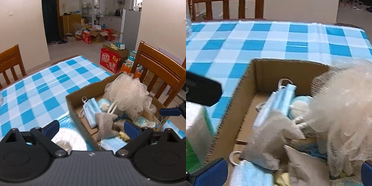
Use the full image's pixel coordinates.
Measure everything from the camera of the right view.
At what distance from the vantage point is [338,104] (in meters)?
0.23

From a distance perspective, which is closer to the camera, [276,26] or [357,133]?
[357,133]

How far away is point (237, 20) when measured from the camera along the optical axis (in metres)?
0.70

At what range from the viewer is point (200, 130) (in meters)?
0.25

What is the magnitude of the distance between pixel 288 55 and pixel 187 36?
0.34 metres

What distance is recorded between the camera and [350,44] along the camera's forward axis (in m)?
0.57

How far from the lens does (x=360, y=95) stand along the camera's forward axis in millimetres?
229

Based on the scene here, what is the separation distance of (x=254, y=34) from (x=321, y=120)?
43.4cm

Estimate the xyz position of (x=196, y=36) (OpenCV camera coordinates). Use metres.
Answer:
(-0.256, -0.179, 0.622)

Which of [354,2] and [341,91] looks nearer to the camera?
[341,91]

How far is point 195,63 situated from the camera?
0.51 metres

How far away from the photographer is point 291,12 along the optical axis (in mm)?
2163

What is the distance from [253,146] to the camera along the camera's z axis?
0.27 m

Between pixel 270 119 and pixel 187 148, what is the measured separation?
116mm

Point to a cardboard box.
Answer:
(256, 72)

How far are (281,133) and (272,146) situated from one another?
0.02m

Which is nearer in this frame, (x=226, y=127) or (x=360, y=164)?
(x=360, y=164)

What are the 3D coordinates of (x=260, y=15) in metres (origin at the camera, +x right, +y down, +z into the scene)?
(-0.091, -0.366, 0.974)

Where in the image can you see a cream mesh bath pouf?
(361, 109)
